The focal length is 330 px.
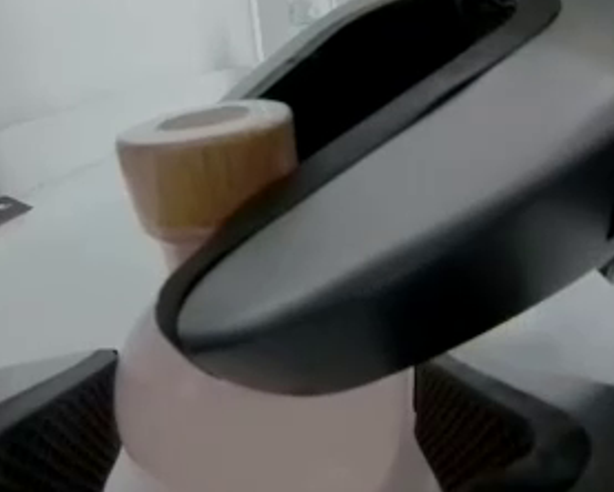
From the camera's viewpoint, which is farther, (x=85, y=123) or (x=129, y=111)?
(x=129, y=111)

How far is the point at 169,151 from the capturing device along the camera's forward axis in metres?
0.06

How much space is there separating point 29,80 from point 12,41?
0.183 feet

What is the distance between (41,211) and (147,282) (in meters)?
0.19

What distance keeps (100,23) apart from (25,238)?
0.35 m

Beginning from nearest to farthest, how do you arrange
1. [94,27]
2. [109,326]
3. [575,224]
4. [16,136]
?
[575,224]
[109,326]
[16,136]
[94,27]

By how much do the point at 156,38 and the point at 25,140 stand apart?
284mm

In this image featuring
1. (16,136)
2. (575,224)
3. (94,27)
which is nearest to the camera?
(575,224)

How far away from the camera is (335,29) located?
95 millimetres

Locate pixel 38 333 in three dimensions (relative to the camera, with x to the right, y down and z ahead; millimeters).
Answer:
(-145, 54, 151)

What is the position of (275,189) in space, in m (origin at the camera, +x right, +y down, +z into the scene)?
(-0.005, -0.010, 0.059)

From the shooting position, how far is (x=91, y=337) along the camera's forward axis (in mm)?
155

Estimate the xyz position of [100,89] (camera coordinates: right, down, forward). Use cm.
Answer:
(-29.9, -22.3, 39.7)

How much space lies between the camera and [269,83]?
0.10 meters

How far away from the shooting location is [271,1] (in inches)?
24.52

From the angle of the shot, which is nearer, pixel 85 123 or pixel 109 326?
pixel 109 326

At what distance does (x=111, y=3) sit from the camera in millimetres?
363

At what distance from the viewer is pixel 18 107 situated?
300 millimetres

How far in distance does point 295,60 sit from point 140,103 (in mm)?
459

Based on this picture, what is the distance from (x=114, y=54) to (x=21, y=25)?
0.15 meters

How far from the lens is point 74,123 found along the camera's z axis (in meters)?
0.36

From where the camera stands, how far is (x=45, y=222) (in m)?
0.25

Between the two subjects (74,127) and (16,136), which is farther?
(74,127)
